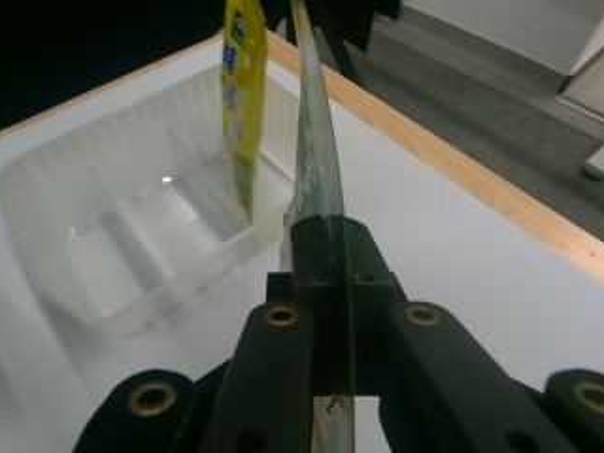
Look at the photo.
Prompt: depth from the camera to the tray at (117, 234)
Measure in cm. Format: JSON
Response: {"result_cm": 37.2}

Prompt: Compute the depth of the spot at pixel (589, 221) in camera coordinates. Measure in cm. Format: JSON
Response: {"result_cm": 119.2}

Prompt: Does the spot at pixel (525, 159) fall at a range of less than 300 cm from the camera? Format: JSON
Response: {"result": true}

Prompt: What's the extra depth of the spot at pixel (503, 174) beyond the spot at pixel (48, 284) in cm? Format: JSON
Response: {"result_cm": 104.1}

